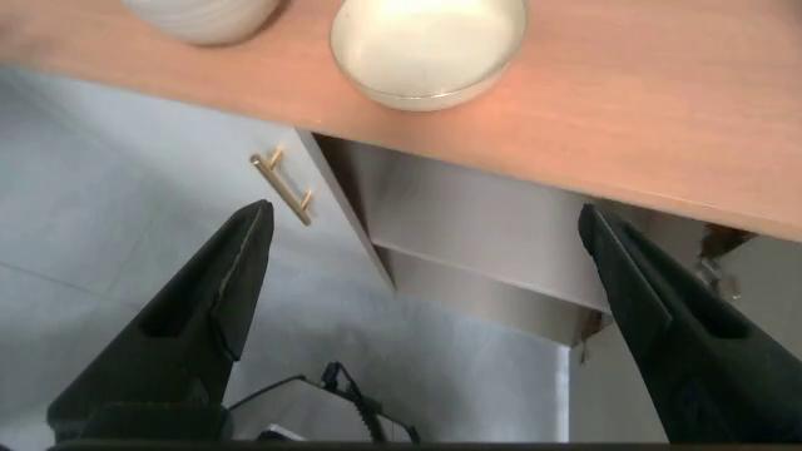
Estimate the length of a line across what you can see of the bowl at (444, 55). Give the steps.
Real span ≈ 13.1 cm
Opposite edges: (333, 55), (513, 55)
Apparent span = 513 - 333 = 180 px
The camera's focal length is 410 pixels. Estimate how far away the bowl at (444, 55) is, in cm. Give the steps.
Depth = focal length × real span / apparent span = 410 × 13.1 / 180 = 29.8 cm
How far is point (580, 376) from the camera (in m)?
0.734
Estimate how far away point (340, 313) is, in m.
1.043
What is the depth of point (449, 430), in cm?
91.5
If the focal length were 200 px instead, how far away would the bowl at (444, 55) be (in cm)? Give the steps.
Depth = focal length × real span / apparent span = 200 × 13.1 / 180 = 14.6 cm
